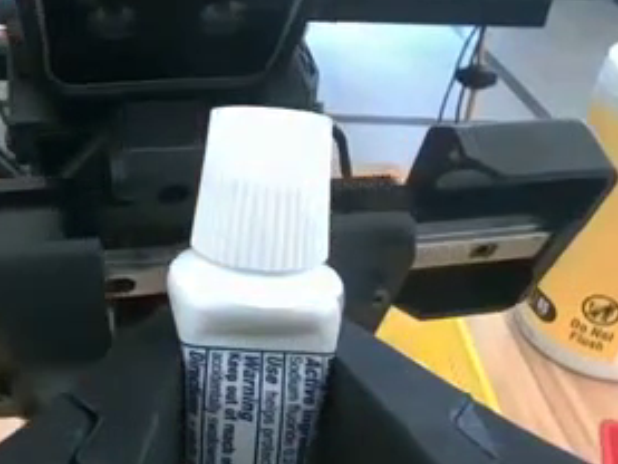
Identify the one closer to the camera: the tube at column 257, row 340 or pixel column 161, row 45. the tube at column 257, row 340
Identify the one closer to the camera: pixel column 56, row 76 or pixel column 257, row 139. pixel column 257, row 139
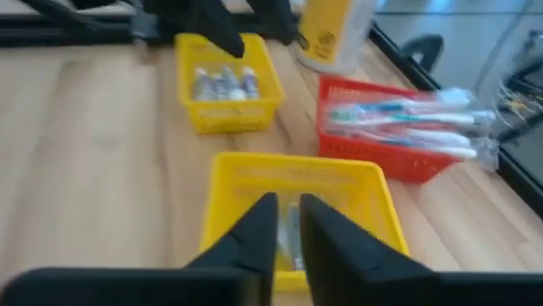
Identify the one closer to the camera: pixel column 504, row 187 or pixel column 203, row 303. pixel column 203, row 303
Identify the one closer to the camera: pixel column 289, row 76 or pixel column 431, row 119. pixel column 431, row 119
